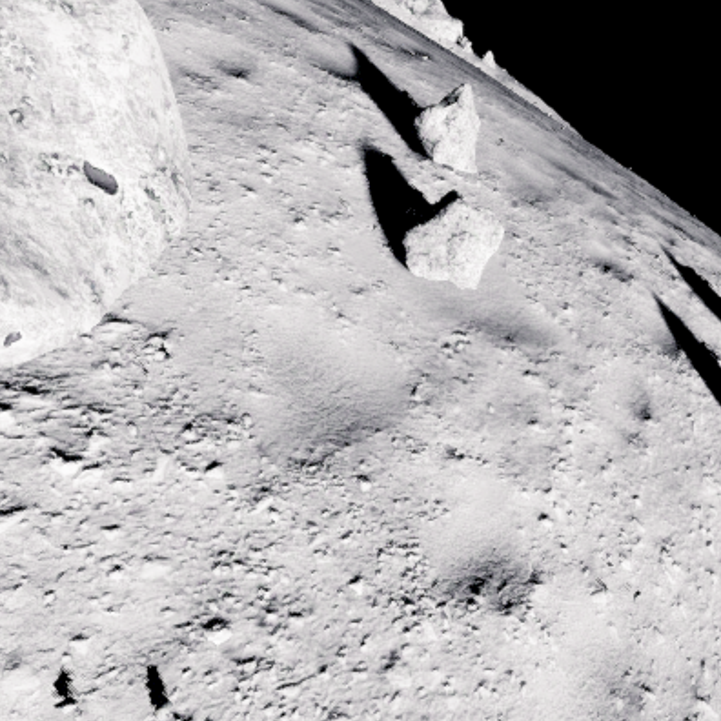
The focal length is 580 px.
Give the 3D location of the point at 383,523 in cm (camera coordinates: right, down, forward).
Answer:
(12, 83, 288)

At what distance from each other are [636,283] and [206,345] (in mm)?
4915

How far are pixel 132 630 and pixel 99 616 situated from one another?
12 centimetres

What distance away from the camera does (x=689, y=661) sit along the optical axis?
316 centimetres

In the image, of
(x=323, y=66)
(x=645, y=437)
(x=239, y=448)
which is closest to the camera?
(x=239, y=448)

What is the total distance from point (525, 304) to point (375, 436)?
7.00 ft

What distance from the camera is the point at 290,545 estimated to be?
262 cm

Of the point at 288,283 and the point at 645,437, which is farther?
the point at 645,437

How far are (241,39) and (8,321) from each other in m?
3.73

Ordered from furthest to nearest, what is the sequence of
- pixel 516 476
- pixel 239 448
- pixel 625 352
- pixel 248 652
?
1. pixel 625 352
2. pixel 516 476
3. pixel 239 448
4. pixel 248 652

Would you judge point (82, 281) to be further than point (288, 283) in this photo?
No

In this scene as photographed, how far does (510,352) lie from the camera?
4212mm

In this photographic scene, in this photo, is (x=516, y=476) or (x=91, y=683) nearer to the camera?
(x=91, y=683)

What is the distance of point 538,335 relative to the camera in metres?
4.50

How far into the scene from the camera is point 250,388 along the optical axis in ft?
10.1

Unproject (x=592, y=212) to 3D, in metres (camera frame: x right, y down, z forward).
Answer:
(2.78, -1.75, 6.87)

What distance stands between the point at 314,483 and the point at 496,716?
1.41m

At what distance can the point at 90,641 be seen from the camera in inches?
83.3

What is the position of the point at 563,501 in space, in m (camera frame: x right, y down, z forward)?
(1.31, 0.90, 3.52)

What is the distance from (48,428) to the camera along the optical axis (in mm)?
2541

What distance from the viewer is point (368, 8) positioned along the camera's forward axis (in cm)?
948

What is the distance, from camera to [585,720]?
2654 millimetres

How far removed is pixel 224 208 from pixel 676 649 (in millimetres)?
3883
